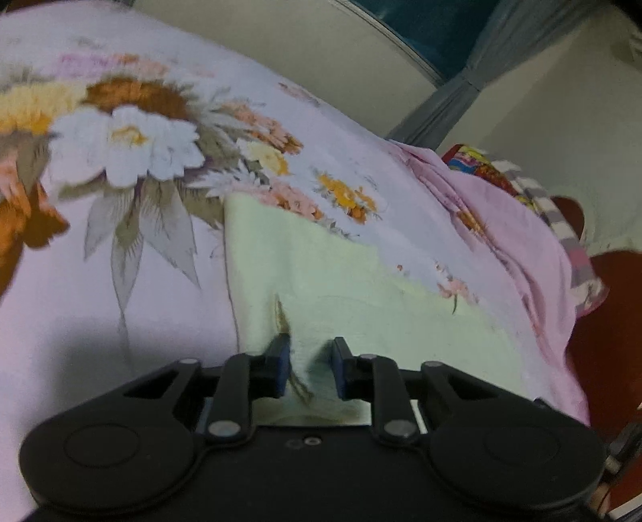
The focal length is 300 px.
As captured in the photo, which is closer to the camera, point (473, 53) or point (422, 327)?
point (422, 327)

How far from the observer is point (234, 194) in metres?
0.197

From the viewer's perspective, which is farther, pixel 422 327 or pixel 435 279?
pixel 435 279

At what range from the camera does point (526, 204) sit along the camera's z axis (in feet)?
2.233

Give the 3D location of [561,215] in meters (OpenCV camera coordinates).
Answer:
(0.795, -0.174, 0.697)

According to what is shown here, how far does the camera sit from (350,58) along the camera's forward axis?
121.8 cm

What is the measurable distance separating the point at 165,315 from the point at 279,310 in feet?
0.197

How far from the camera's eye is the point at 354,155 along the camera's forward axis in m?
0.490

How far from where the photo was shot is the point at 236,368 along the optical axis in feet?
0.293

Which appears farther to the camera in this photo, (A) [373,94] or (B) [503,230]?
(A) [373,94]

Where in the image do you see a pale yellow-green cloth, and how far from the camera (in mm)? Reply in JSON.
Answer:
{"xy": [361, 289], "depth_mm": 212}

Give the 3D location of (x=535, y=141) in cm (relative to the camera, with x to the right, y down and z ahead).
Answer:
(122.7, -71.4, 119.7)

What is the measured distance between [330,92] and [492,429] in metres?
1.605

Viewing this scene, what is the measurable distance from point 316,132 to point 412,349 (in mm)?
391

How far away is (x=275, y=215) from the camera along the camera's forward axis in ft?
0.684

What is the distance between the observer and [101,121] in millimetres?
169

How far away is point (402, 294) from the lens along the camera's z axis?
24.8cm

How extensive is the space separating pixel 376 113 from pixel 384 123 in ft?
0.267
